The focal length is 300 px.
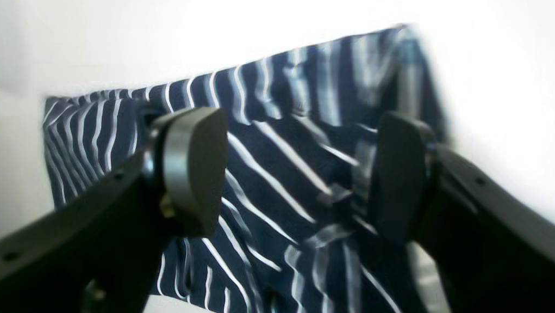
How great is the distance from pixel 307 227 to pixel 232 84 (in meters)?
0.13

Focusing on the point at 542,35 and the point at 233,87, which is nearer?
the point at 542,35

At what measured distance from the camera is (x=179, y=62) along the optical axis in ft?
0.92

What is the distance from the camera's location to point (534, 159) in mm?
155

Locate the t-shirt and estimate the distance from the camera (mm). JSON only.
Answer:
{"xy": [286, 187], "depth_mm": 233}

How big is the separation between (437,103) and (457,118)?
0.58 inches

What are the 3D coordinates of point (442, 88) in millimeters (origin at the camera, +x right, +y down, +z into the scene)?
(101, -41, 174)

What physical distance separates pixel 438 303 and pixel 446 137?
110 millimetres

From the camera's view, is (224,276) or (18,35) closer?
(224,276)

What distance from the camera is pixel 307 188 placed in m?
0.23

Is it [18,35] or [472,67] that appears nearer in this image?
[472,67]

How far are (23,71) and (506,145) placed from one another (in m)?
0.58

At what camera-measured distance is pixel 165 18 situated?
28.5 centimetres

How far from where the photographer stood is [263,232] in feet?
0.82

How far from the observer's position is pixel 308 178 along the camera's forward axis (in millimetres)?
224

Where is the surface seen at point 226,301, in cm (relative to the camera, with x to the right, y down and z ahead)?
(-4.8, 14.0, 29.3)

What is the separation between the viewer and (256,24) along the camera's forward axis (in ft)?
0.77

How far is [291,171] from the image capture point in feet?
0.75
